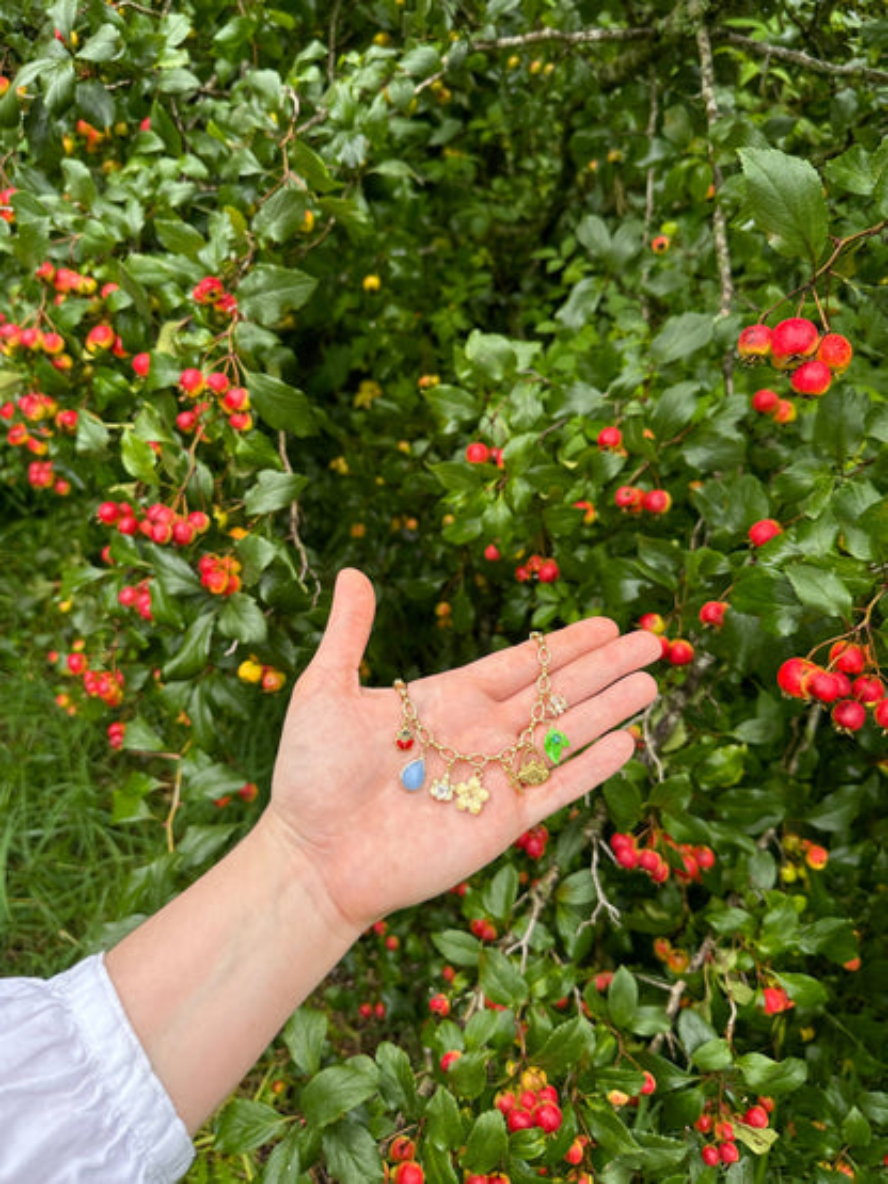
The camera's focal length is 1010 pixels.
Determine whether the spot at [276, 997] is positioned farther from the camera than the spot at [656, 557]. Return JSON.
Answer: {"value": false}
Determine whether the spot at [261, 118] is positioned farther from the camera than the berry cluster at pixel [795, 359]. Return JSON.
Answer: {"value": true}
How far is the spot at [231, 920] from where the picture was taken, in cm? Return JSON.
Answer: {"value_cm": 52.6}
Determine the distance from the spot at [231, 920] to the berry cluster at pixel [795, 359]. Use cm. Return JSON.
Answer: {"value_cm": 39.4}
